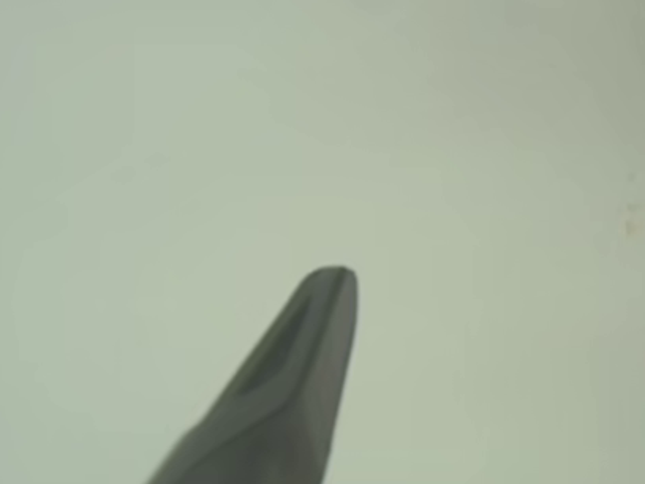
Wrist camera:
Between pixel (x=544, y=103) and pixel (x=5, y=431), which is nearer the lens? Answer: pixel (x=544, y=103)
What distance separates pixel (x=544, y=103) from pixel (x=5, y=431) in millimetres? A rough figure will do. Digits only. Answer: 538
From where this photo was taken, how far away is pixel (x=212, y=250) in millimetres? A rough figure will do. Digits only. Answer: 677
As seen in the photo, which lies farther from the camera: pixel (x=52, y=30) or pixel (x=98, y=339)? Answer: pixel (x=98, y=339)
